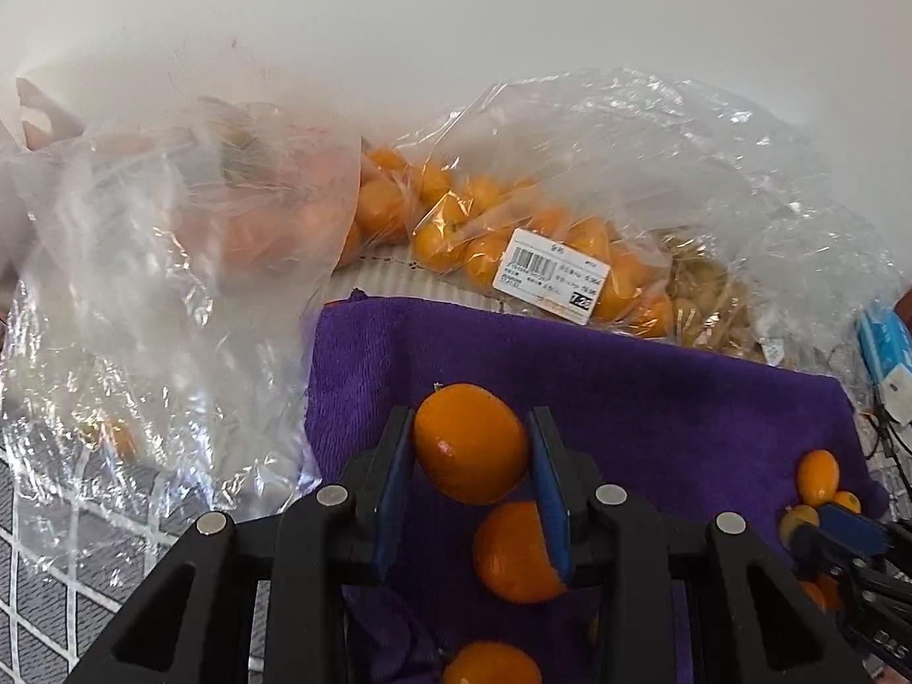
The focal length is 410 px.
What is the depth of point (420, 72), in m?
0.238
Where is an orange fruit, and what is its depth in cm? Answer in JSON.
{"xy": [470, 445], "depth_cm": 10.0}
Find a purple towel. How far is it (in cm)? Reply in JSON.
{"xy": [702, 433], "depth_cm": 19.6}
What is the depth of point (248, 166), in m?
0.164
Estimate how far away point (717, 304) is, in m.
0.231
